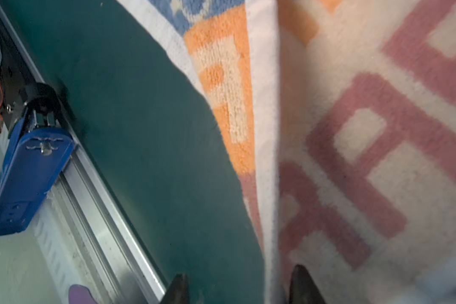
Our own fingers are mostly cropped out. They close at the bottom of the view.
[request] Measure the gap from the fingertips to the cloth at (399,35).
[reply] 9.5 cm
